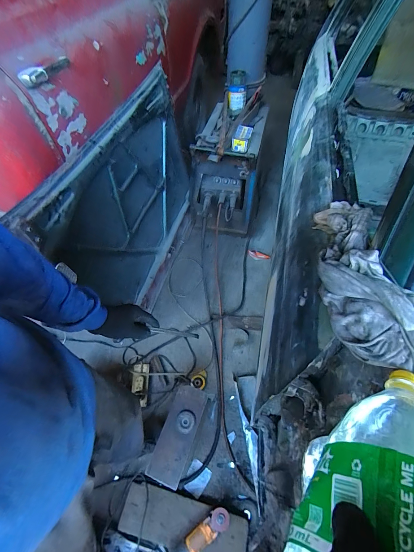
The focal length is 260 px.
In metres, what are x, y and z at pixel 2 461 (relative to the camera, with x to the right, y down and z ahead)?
(-0.195, 0.176, 0.242)

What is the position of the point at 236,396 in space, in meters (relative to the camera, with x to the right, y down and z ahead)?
(0.146, 0.592, 1.265)

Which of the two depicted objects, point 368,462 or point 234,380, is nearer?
point 368,462

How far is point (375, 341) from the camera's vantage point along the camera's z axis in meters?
0.281

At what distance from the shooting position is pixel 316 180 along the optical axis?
58.7 centimetres

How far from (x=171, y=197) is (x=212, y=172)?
55.5cm

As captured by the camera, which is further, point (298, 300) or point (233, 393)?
point (233, 393)

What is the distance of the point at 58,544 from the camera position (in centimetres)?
46.6

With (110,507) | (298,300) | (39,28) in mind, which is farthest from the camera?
(110,507)

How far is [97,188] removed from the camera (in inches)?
43.36

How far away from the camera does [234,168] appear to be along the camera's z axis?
4.306 ft

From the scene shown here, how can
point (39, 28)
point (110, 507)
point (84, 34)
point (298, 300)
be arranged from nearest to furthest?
point (298, 300) < point (39, 28) < point (84, 34) < point (110, 507)

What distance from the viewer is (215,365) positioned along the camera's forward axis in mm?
1355

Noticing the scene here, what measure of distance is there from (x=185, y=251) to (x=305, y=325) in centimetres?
146.9

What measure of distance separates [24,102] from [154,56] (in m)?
0.814

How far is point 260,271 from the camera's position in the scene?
5.450 feet

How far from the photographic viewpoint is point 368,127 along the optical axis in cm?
166.5

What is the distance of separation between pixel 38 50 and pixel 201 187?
34.74 inches

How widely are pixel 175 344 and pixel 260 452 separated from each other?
64.2cm

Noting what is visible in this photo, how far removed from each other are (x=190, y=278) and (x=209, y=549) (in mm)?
1227

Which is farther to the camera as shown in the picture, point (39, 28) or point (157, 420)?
point (157, 420)

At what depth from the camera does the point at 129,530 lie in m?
1.006

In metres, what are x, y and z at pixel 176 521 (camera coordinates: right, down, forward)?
(-0.119, 0.973, 1.013)
